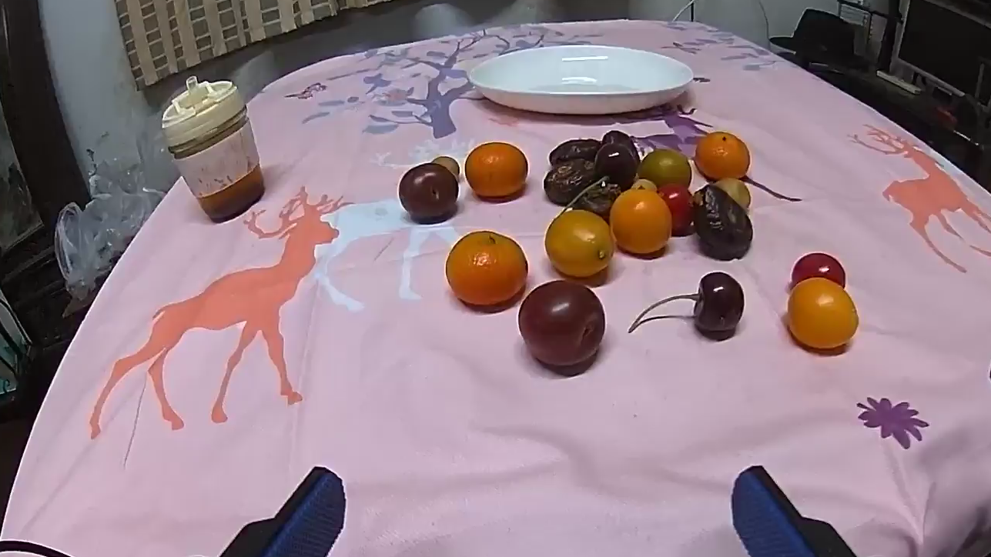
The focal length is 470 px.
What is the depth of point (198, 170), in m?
0.314
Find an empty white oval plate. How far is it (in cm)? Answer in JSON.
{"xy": [580, 77], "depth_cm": 52.9}
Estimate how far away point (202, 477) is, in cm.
18.3
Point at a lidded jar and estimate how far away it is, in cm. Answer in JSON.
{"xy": [215, 156], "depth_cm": 31.4}
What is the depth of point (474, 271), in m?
0.237
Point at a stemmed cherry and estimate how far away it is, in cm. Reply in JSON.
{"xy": [720, 305], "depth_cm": 21.3}
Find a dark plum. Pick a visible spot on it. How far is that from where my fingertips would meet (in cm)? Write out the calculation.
Where the fingertips would meet: pixel (536, 464), depth ≈ 13.1 cm
Dark plum: pixel (560, 325), depth ≈ 20.1 cm
Forward = object depth − fingertip depth = 20.1 − 13.1 = 7.0 cm
Right of the fingertips ≈ 1.0 cm
Down from the fingertips ≈ -4.1 cm
Total distance = √(forward² + right² + down²) = √(7.0² + 1.0² + (-4.1)²) = 8.2 cm
